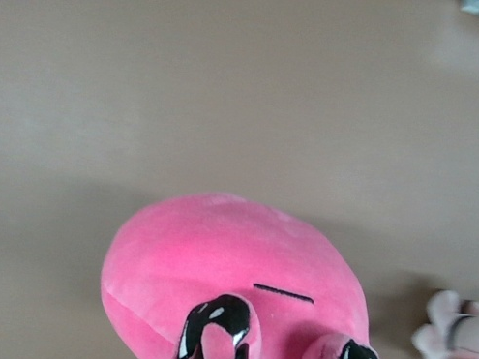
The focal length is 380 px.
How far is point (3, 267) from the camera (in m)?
0.48
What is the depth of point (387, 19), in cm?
47.7
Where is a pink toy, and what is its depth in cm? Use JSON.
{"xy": [221, 271], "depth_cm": 19.6}
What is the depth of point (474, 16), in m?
0.49
